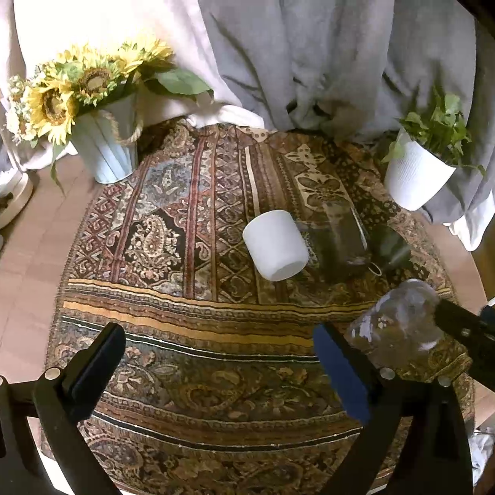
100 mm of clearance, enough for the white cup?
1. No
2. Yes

2

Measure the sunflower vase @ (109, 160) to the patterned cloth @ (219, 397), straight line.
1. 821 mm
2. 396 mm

2

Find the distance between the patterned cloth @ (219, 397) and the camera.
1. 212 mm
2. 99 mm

1

